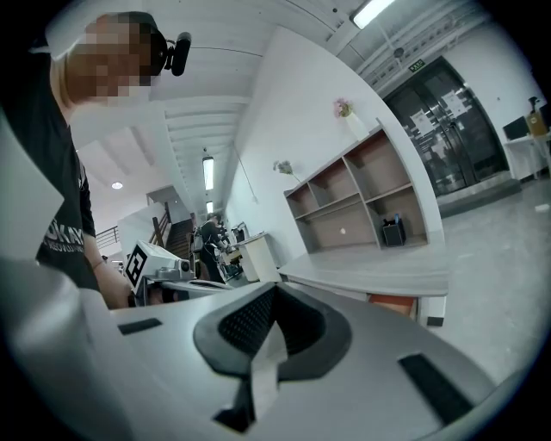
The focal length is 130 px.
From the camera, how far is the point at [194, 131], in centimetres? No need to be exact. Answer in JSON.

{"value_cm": 108}

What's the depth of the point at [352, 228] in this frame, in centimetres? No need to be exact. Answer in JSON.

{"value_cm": 56}

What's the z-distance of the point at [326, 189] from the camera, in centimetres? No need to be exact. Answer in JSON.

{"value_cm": 62}

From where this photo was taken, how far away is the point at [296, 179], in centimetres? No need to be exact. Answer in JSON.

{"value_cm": 80}

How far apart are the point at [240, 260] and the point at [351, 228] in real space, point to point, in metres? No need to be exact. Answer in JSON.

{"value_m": 1.31}

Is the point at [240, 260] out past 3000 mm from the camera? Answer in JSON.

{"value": false}

